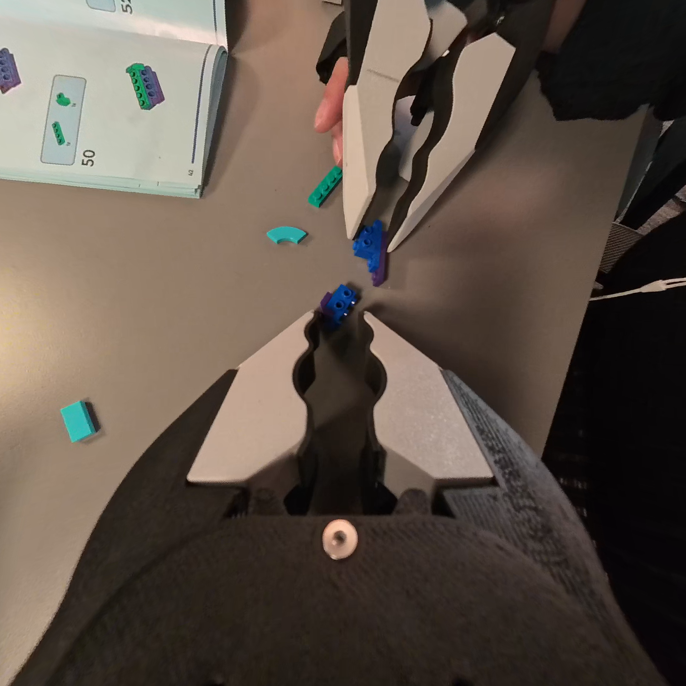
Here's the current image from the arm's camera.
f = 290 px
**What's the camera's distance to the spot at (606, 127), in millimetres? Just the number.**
231

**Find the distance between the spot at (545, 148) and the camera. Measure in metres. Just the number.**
0.216

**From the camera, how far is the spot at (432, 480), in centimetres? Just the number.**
6.4

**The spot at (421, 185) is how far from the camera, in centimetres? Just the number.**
14.8

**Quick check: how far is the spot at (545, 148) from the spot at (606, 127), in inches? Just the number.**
2.7

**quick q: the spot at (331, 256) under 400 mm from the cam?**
Yes

